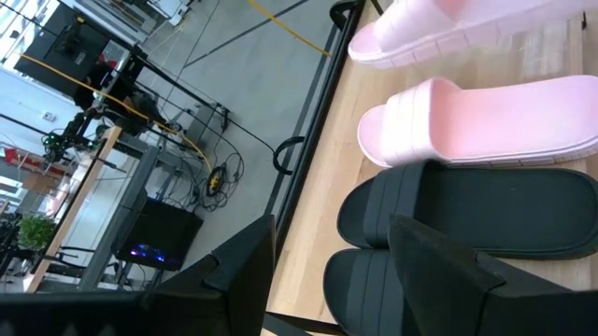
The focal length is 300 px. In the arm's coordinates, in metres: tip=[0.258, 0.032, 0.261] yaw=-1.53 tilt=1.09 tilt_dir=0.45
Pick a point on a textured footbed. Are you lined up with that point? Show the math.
Textured footbed: at (518, 213)
Going straight down, the gripper lands at: (470, 308)
Gap right in the picture ≈ 0.058 m
Gap up in the picture ≈ 0.068 m
Picture right, in the arm's axes = (cos(yaw), sin(yaw)) = (cos(-1.53), sin(-1.53)) = (0.041, -0.999)
Picture up, in the arm's axes = (-sin(yaw), cos(yaw)) = (0.999, 0.041)
Move = gap right × picture right + gap up × picture up = 0.058 × (0.041, -0.999) + 0.068 × (0.999, 0.041) = (0.070, -0.055) m
Target = tip + move = (0.258, 0.032) + (0.070, -0.055) = (0.328, -0.023) m
Length of the move = √(0.070² + (-0.055)²) = 0.089 m
Lined up (within 0.02 m)? 0.089 ≥ 0.02, so no
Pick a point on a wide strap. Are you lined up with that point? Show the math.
Wide strap: at (395, 185)
Going straight down, the gripper lands at: (470, 308)
Gap right in the picture ≈ -0.032 m
Gap up in the picture ≈ 0.117 m
Picture right, in the arm's axes = (cos(yaw), sin(yaw)) = (cos(-1.53), sin(-1.53)) = (0.041, -0.999)
Picture up, in the arm's axes = (-sin(yaw), cos(yaw)) = (0.999, 0.041)
Move = gap right × picture right + gap up × picture up = -0.032 × (0.041, -0.999) + 0.117 × (0.999, 0.041) = (0.116, 0.037) m
Target = tip + move = (0.258, 0.032) + (0.116, 0.037) = (0.374, 0.069) m
Length of the move = √(0.116² + 0.037²) = 0.122 m
Lined up (within 0.02 m)? 0.122 ≥ 0.02, so no
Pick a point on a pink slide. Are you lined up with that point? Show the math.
Pink slide: at (524, 124)
Going straight down, the gripper lands at: (470, 308)
Gap right in the picture ≈ 0.092 m
Gap up in the picture ≈ 0.147 m
Picture right, in the arm's axes = (cos(yaw), sin(yaw)) = (cos(-1.53), sin(-1.53)) = (0.041, -0.999)
Picture up, in the arm's axes = (-sin(yaw), cos(yaw)) = (0.999, 0.041)
Move = gap right × picture right + gap up × picture up = 0.092 × (0.041, -0.999) + 0.147 × (0.999, 0.041) = (0.151, -0.086) m
Target = tip + move = (0.258, 0.032) + (0.151, -0.086) = (0.409, -0.054) m
Length of the move = √(0.151² + (-0.086)²) = 0.174 m
Lined up (within 0.02 m)? 0.174 ≥ 0.02, so no
